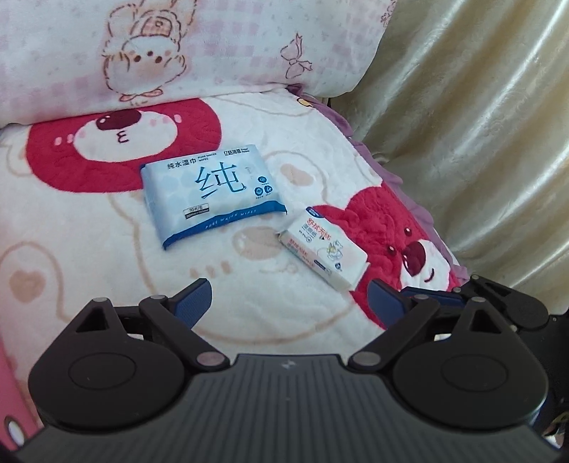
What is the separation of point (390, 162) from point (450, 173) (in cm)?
17.8

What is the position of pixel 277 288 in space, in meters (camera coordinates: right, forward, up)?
(-0.007, 0.218, -0.058)

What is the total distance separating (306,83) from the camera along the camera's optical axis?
390 mm

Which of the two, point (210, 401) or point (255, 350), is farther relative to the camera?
point (255, 350)

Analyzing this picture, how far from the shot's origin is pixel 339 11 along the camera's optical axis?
0.30 m

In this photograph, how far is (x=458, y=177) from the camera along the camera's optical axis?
0.51 meters

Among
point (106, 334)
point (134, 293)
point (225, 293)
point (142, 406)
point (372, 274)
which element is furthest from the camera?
point (372, 274)

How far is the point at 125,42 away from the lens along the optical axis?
0.589 ft

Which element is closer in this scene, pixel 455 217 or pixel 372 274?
pixel 372 274

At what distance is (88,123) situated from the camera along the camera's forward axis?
0.683 ft

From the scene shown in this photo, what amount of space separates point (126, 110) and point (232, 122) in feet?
0.42

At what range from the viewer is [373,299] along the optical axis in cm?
12.4

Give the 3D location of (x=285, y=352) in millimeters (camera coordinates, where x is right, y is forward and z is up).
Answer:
(-1, 190, -104)

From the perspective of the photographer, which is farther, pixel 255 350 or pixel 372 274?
pixel 372 274

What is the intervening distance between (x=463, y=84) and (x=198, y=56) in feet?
1.84

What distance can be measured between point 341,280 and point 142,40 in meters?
0.30

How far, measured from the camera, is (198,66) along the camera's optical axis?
260 mm

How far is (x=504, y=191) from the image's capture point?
1.381 feet

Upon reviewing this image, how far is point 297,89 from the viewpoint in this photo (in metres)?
0.39

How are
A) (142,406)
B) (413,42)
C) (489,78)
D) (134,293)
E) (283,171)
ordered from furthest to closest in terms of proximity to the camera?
1. (413,42)
2. (489,78)
3. (283,171)
4. (134,293)
5. (142,406)

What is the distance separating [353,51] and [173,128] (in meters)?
0.33

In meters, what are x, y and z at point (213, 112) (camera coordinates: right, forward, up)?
(-0.086, 0.289, 0.128)

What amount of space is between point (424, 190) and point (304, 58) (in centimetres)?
41.7
